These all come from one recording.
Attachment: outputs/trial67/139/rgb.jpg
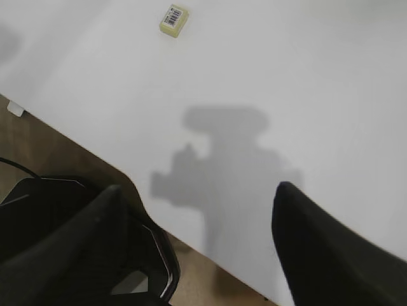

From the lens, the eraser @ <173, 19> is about 0.349 m away.
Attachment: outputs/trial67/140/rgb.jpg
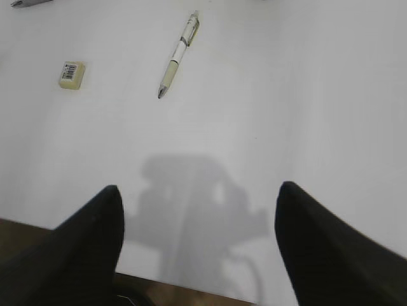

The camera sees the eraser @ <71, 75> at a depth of 0.367 m.
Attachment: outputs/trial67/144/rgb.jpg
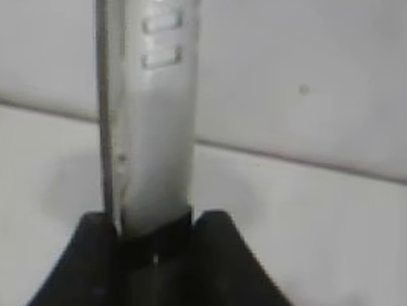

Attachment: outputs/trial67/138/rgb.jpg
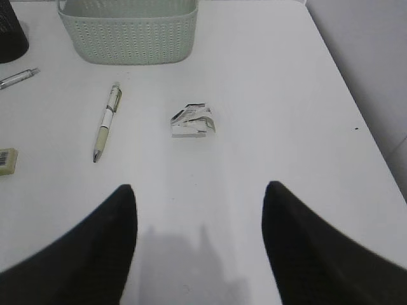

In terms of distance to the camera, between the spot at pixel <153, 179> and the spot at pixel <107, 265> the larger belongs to the spot at pixel <153, 179>.
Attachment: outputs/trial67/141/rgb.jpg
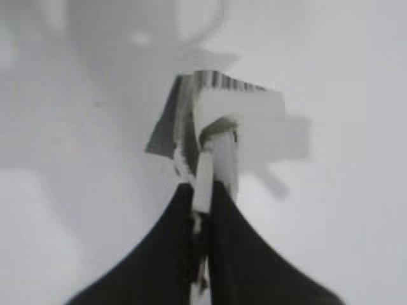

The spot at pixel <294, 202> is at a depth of 0.146 m.
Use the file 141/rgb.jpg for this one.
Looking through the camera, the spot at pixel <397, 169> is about 0.145 m away.
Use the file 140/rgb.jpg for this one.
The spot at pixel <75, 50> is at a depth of 0.395 m.
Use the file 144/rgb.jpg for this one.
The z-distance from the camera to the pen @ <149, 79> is 0.099 m.
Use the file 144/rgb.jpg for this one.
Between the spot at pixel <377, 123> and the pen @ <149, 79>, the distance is 0.207 m.
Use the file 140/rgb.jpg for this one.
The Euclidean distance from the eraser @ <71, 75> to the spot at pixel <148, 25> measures 0.121 m.
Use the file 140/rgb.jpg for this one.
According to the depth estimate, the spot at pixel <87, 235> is 0.086 m from the camera.
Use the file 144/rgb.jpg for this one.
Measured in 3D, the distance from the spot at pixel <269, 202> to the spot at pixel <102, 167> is 0.072 m.
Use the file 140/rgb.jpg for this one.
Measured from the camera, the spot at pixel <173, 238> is 0.305 m away.
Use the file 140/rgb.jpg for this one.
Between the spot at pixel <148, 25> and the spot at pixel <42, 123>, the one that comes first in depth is the spot at pixel <42, 123>.
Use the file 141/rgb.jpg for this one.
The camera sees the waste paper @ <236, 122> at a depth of 0.134 m.
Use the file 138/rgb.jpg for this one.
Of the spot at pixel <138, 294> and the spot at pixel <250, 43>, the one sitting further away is the spot at pixel <250, 43>.
